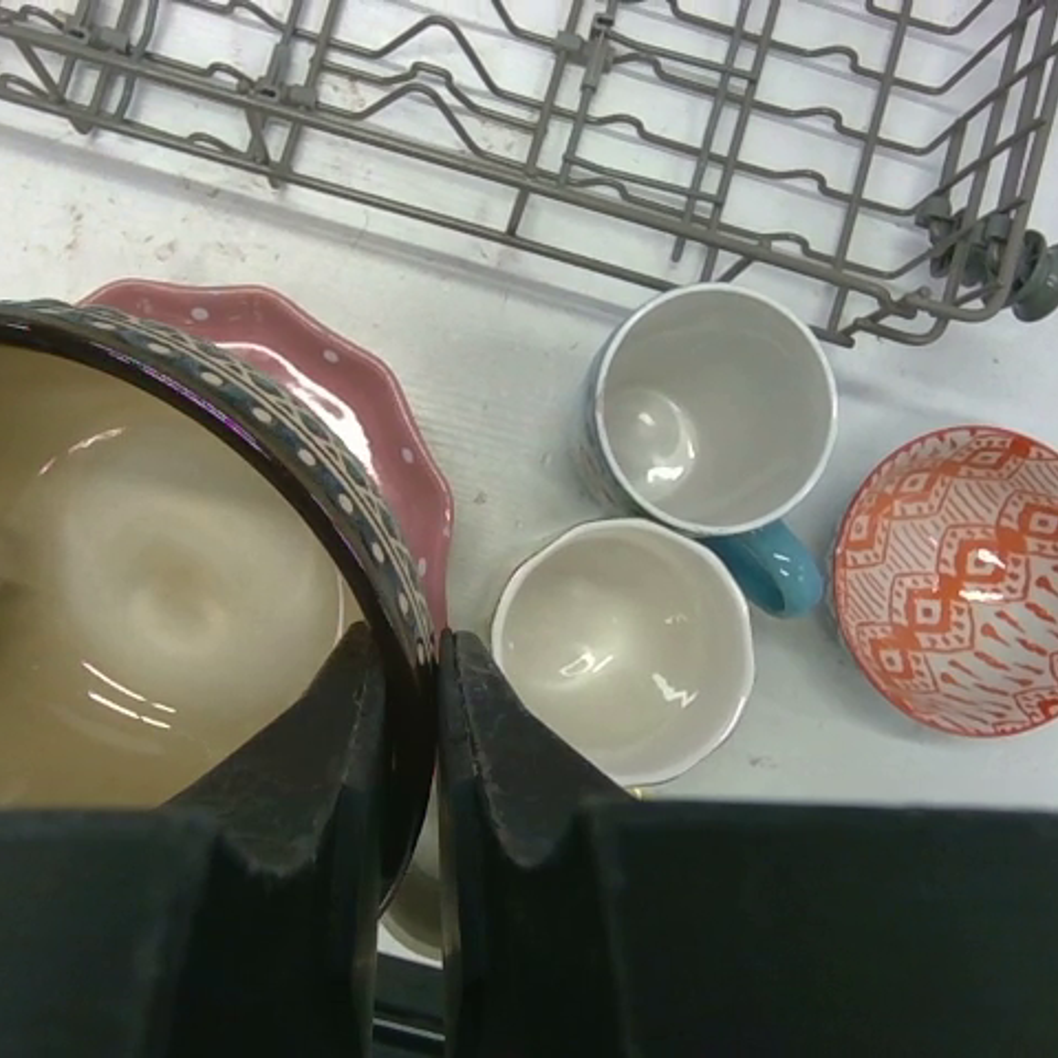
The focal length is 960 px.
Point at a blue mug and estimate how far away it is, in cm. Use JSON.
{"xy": [713, 395], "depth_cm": 36.3}
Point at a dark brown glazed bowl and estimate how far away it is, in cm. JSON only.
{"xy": [128, 347], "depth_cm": 11.5}
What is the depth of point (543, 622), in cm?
31.3
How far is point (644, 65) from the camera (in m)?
0.421
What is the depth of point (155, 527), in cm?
16.7
